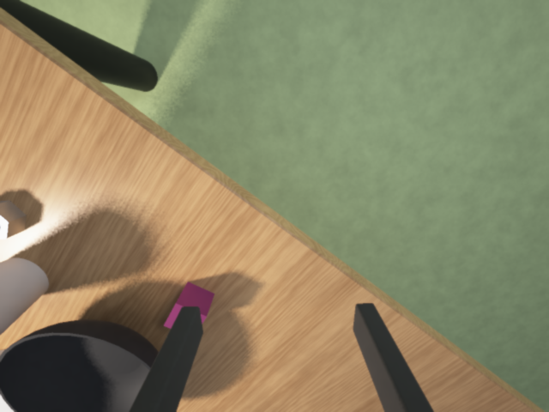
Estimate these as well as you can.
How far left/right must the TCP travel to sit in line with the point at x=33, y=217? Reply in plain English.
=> Best guess: 236 mm left.
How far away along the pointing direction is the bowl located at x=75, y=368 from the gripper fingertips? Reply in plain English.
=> Close to 117 mm.
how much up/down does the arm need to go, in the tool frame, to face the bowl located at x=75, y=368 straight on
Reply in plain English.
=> That's 194 mm down, gripper frame.
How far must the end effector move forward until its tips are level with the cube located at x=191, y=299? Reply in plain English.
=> Something like 102 mm.
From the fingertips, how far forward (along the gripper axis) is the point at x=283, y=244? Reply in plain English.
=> Roughly 121 mm ahead of the tips.
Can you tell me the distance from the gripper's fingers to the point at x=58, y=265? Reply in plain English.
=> Looks like 264 mm.
